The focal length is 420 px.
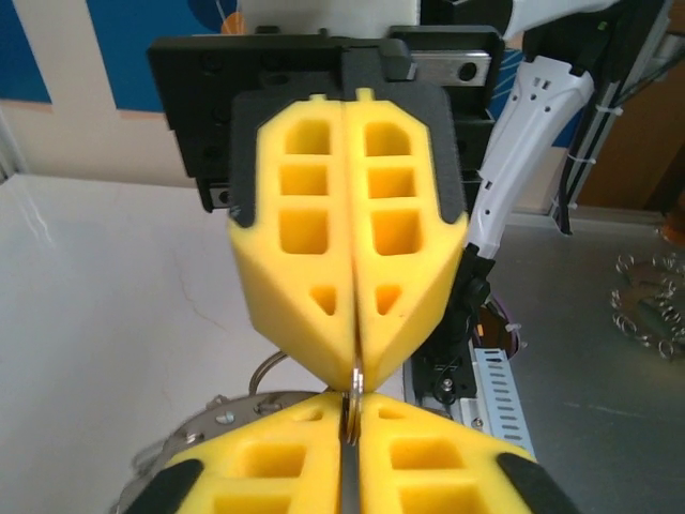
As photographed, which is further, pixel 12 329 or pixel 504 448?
pixel 12 329

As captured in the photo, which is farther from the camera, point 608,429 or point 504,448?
point 608,429

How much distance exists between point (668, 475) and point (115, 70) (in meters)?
0.901

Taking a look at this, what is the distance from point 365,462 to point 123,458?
0.431 metres

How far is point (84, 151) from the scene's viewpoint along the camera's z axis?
30.19 inches

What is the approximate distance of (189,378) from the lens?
1.542 ft

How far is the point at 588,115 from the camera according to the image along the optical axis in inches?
25.40

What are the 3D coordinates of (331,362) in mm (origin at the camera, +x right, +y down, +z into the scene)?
(-2, 21, 82)

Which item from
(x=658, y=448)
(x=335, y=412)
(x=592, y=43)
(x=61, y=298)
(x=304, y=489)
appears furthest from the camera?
(x=61, y=298)

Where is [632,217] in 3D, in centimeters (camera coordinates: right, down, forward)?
(53.7, -7.2, 77.6)

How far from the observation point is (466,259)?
1.400 feet

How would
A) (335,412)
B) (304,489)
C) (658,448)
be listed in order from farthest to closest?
1. (658,448)
2. (335,412)
3. (304,489)

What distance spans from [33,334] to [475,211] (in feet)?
1.747

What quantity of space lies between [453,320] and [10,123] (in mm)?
827

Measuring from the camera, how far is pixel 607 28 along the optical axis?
35.3 centimetres

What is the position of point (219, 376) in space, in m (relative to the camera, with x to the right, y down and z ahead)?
(-0.139, 0.136, 0.474)

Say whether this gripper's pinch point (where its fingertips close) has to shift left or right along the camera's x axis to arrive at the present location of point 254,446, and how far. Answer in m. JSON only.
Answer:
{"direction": "left", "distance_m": 0.017}

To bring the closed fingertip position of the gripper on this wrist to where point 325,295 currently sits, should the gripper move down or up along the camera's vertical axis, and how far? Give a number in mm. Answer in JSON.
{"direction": "up", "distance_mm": 27}

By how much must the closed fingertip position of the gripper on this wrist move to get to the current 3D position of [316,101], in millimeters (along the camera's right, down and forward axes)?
(-8, -73, 10)

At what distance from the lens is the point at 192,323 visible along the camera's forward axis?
1.739 ft

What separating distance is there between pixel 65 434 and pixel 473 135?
474 mm

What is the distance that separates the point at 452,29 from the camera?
5.11 inches

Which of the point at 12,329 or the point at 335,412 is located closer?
the point at 335,412

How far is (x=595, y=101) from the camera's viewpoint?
0.629 metres

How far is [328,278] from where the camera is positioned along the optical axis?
0.270 ft

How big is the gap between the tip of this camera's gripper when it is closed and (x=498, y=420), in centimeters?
41.8

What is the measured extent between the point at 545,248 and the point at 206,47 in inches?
27.17
